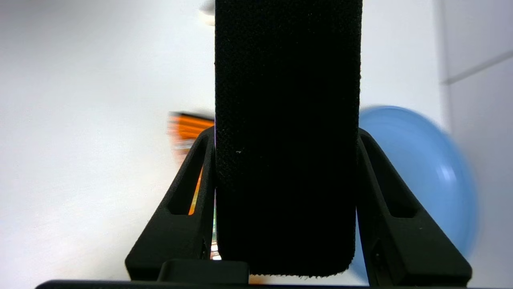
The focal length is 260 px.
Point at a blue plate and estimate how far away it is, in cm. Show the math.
Pixel: (421, 172)
Edge pixels: (384, 106), (475, 221)
Apparent span = sqrt((475 - 384)**2 + (221 - 106)**2) = 147 px
Real span ~ 17.7 cm
Distance = focal length * real span / apparent span = 260 * 17.7 / 147 = 31.3 cm
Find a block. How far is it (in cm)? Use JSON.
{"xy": [286, 120], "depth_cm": 9.0}
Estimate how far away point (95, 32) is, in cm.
25.9
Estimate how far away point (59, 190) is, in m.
0.224
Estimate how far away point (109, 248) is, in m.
0.226
